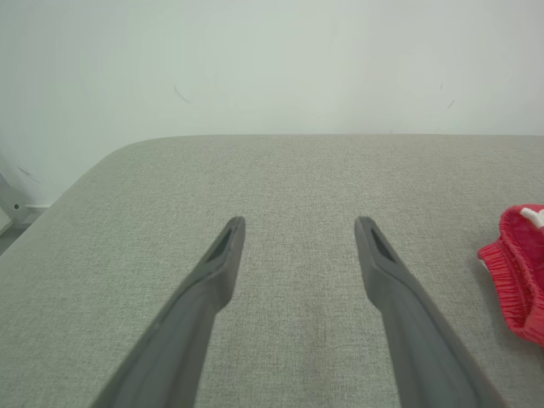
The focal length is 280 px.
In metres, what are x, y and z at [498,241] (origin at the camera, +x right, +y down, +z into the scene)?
(0.165, 0.028, 0.186)

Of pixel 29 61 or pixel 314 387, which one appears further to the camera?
pixel 29 61

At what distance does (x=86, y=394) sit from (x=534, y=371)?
270 mm

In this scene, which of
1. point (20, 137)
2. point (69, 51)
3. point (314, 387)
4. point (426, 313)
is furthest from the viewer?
point (20, 137)

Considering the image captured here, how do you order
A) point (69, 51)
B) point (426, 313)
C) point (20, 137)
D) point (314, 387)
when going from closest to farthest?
point (426, 313)
point (314, 387)
point (69, 51)
point (20, 137)

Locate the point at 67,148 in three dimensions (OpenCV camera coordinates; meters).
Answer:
(-0.463, -0.126, 0.654)

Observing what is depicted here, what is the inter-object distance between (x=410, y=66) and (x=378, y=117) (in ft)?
0.367

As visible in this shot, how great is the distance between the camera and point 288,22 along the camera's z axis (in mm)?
474

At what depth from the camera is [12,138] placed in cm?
64.5

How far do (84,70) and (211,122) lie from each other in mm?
256

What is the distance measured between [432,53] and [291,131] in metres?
0.307

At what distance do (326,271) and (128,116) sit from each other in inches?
22.40

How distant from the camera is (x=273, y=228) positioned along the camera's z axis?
25.2 cm

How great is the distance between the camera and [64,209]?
0.327 m

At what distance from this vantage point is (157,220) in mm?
279

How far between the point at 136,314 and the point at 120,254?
6.5cm

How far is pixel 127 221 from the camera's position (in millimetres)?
284

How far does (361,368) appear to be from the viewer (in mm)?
165

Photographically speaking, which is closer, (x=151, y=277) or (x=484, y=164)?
(x=151, y=277)

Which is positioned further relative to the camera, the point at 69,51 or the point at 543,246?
the point at 69,51

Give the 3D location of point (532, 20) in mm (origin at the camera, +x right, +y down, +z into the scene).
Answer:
(470, -333, 431)

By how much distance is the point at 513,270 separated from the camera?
17.2 cm

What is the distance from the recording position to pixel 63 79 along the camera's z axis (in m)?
0.561
